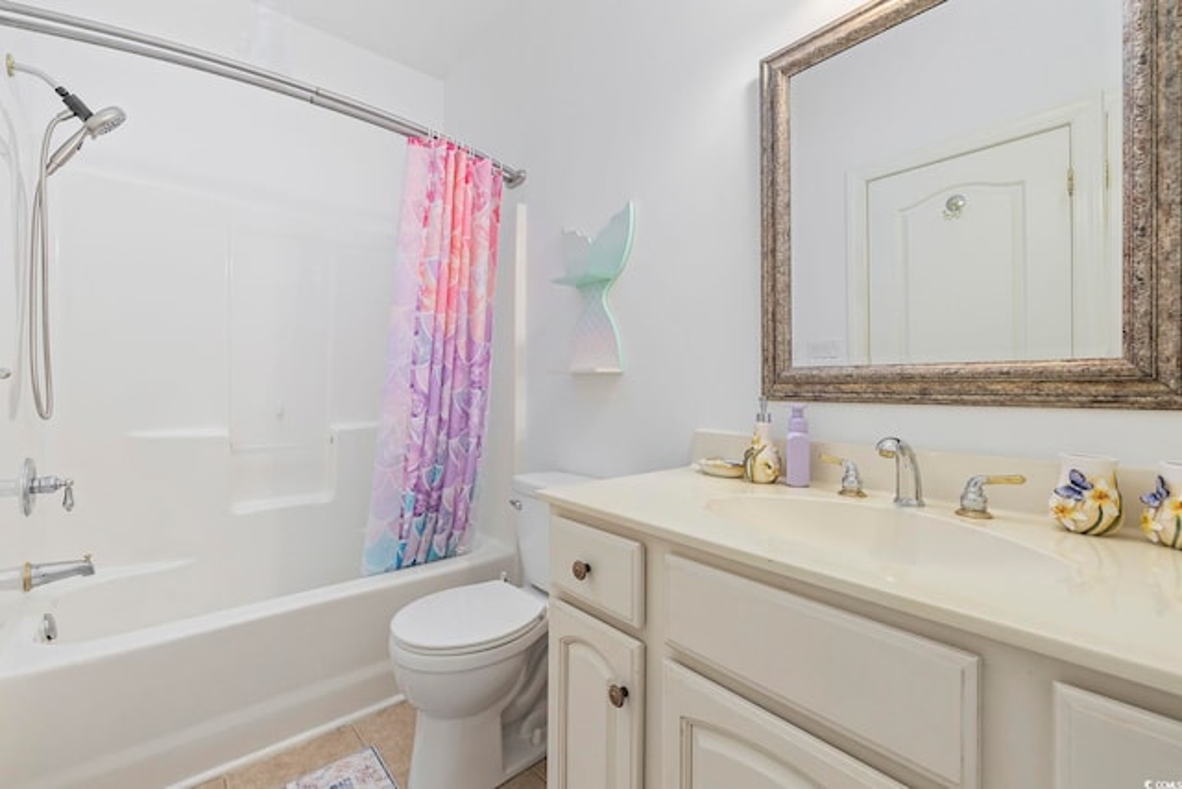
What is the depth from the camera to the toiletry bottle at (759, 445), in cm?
111.0
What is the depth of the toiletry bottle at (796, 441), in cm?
105.9
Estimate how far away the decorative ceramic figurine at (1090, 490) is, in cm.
71.7
